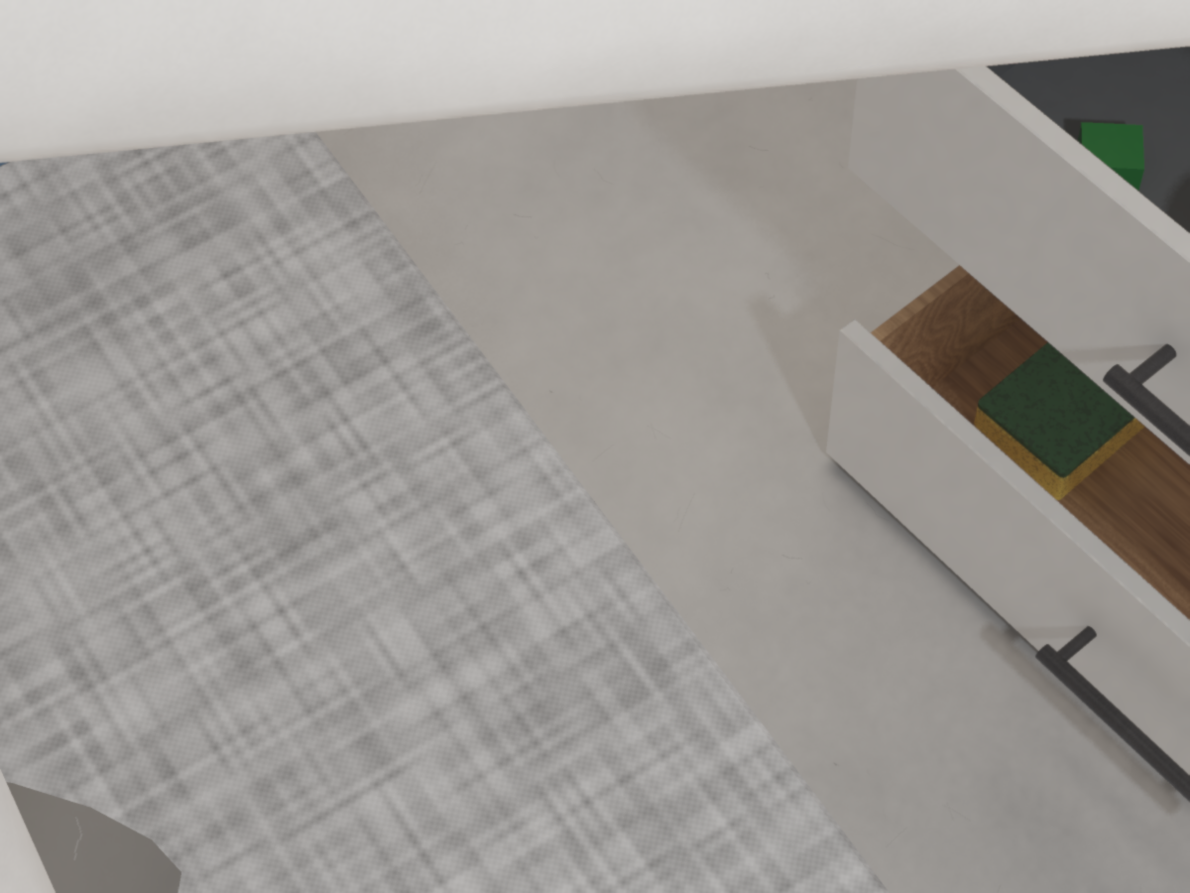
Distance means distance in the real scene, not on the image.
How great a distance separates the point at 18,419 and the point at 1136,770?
83.7cm

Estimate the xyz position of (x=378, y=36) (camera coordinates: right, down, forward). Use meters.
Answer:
(-0.029, -0.055, 0.358)

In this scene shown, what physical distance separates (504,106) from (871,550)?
124.8cm

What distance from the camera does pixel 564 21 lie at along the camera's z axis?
37.5 cm

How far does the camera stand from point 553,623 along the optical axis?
870 mm

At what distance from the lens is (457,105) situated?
382mm

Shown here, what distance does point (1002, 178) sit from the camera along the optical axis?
127.8 centimetres

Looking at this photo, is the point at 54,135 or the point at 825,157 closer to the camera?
the point at 54,135

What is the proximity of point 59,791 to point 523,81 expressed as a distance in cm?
51.1

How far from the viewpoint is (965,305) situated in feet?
5.298

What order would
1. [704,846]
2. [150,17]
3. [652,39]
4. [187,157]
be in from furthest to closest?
[187,157], [704,846], [652,39], [150,17]

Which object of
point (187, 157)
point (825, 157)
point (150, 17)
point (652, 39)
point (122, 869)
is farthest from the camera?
point (825, 157)

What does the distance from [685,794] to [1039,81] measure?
690 millimetres

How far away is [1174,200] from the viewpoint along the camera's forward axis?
1378 mm

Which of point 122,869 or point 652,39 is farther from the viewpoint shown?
point 122,869

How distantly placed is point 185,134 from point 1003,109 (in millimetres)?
922

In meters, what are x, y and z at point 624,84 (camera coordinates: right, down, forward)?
(0.004, -0.054, 0.398)

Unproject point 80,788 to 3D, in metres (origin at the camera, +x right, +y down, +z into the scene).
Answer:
(-0.163, 0.109, 0.842)

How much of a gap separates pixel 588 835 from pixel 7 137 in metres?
0.523

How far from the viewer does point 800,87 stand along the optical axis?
181.2 centimetres

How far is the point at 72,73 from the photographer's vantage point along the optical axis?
0.333m

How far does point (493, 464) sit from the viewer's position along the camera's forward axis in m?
0.902

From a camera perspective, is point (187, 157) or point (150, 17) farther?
point (187, 157)
